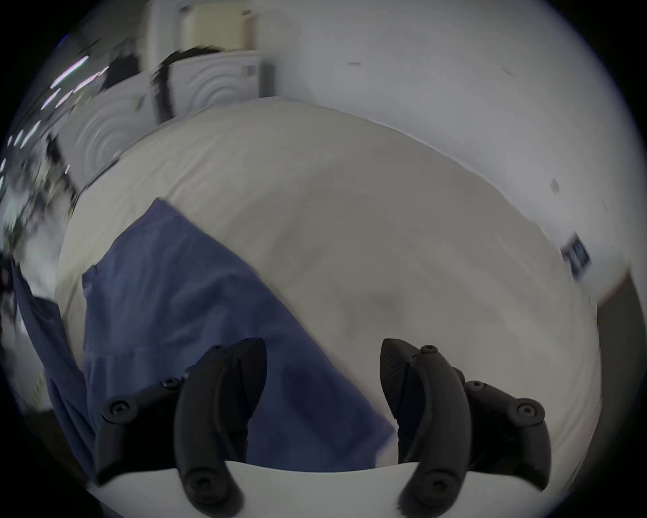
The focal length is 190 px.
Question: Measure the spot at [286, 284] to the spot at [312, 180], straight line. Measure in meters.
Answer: 0.175 meters

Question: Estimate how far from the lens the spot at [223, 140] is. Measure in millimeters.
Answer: 357 millimeters

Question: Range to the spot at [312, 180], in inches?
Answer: 10.7 inches

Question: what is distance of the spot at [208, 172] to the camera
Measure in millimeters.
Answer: 262 millimeters

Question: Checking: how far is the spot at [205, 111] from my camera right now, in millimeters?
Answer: 579 millimeters

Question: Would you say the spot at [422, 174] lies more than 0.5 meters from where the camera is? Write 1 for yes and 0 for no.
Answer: 0

